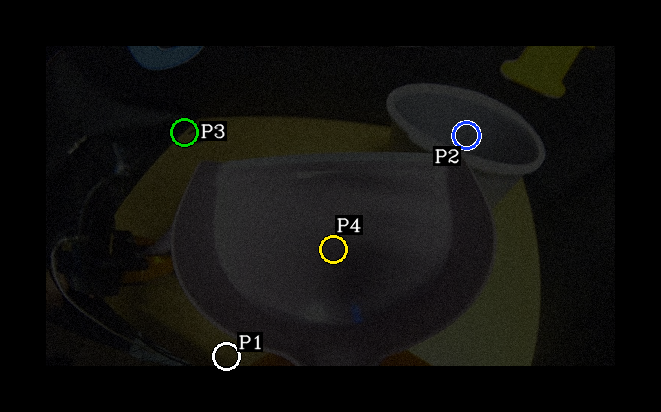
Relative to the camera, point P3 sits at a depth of 80 centimeters.
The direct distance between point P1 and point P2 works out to 64 centimeters.
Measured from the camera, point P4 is 16 centimeters away.
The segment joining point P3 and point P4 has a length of 93 centimeters.
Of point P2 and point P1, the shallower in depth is point P1.
